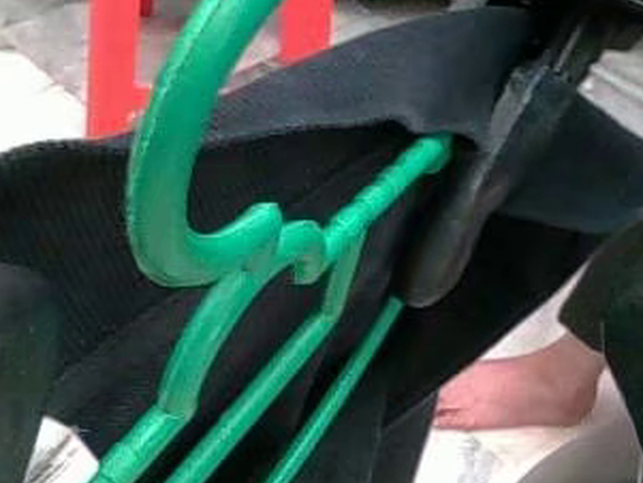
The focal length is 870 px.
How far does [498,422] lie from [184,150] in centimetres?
91.0

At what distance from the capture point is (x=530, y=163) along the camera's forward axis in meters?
0.216

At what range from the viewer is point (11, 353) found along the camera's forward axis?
0.264 feet

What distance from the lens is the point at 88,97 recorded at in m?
1.056

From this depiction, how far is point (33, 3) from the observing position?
125.3 cm

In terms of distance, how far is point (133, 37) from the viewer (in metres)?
1.008

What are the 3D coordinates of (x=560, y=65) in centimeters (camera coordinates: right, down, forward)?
(5.9, -4.3, 21.6)

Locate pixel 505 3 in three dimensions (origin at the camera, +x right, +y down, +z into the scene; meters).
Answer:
(0.048, -0.062, 0.228)

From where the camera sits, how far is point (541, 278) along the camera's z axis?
0.266 metres

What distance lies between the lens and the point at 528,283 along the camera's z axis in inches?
10.57

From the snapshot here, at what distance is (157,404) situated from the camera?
0.464ft

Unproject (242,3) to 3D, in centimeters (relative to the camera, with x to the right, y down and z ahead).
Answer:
(-0.8, -2.4, 8.7)

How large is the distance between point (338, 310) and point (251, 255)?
76 millimetres

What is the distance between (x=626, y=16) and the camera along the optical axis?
8.50 inches
